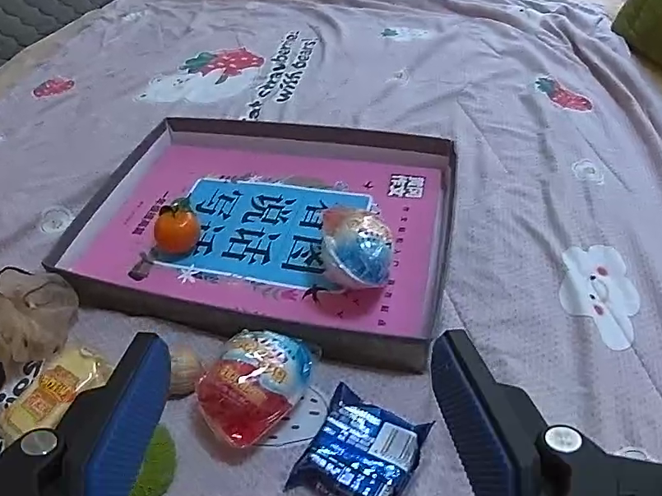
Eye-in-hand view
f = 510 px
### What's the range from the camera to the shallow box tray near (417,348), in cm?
About 29.1 cm.

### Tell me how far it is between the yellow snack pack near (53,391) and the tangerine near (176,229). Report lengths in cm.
They're about 16.2 cm apart.

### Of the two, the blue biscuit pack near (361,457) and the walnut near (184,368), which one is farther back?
The farther one is the walnut.

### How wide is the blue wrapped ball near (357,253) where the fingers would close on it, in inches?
It measures about 1.9 in.

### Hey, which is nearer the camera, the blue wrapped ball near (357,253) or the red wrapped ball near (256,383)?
the red wrapped ball

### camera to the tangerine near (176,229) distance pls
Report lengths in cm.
It's roughly 39.0 cm from the lens.

